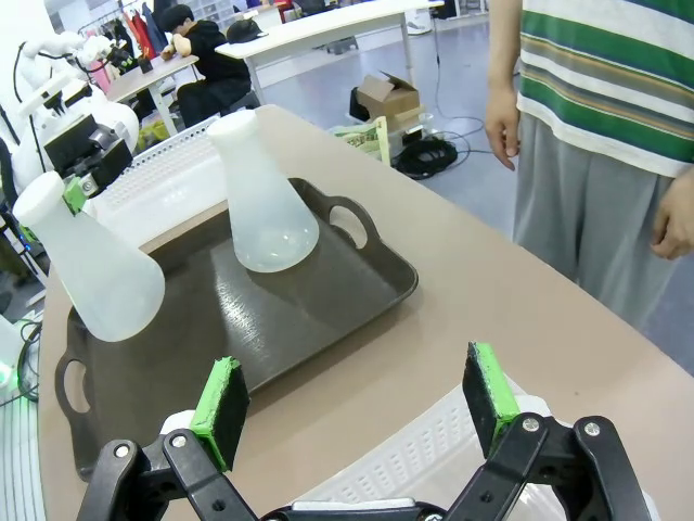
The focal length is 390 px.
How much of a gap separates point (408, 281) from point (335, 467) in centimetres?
18.5

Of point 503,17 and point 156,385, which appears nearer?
point 156,385

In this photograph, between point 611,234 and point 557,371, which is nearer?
point 557,371

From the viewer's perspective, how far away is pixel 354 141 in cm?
190.1

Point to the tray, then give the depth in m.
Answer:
[326, 309], 0.394 m

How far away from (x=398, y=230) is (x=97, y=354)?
15.97 inches

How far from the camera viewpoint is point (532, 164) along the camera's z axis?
614 millimetres

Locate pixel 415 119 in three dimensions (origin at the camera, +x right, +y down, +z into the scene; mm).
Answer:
(389, -870, 2139)

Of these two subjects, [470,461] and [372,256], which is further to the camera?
[372,256]

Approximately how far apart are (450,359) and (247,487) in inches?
7.99

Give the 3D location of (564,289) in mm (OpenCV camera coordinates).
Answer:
(214, 18, 349)

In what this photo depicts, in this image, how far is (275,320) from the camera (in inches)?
15.64

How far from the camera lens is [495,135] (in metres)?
0.629

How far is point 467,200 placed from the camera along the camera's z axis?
6.102 feet

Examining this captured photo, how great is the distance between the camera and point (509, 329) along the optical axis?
13.18 inches

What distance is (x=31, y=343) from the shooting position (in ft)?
2.162

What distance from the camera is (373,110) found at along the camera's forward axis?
2202 millimetres

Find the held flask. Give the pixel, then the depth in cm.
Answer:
(92, 277), 30.4 cm

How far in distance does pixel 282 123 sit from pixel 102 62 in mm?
1974
